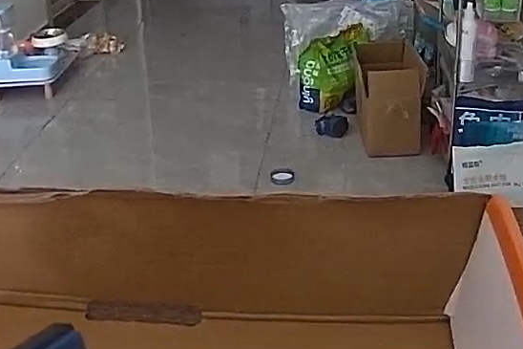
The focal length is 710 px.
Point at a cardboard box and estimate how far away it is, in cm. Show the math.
Pixel: (389, 71)
Edges: (356, 100), (423, 96)
Size in the image = √((423 − 356)² + (100 − 96)²) = 67 px
Real size ≈ 19.6 cm
Depth = focal length × real size ÷ size in the image = 710 × 19.6 ÷ 67 = 207.7 cm
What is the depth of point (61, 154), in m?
2.229
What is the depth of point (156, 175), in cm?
210.3
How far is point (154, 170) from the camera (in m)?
2.120
